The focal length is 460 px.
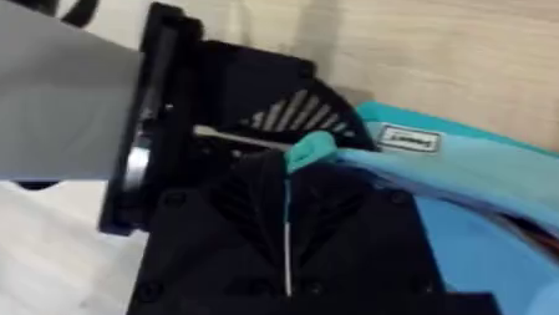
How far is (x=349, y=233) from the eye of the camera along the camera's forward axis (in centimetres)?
13.1

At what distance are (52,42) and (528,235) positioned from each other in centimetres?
21.9

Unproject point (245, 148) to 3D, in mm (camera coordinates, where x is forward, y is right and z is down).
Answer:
(216, -16, -4)

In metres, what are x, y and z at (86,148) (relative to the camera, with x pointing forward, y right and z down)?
(0.170, -0.072, -0.003)

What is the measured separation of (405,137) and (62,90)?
17.4 cm

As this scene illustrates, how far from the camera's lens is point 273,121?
221mm

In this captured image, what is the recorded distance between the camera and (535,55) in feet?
0.89

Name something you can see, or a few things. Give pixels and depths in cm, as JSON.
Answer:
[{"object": "bag", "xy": [503, 193], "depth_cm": 21.3}]

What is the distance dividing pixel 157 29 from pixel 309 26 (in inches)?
6.47

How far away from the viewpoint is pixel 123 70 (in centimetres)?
17.7

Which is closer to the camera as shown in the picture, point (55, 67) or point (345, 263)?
point (345, 263)

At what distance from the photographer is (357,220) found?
5.33 inches

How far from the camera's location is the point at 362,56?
1.024 ft

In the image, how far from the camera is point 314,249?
128 mm

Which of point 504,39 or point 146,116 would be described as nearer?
point 146,116

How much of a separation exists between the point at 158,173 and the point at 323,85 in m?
0.09

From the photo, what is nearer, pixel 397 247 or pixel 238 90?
pixel 397 247

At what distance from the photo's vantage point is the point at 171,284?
11.7 centimetres
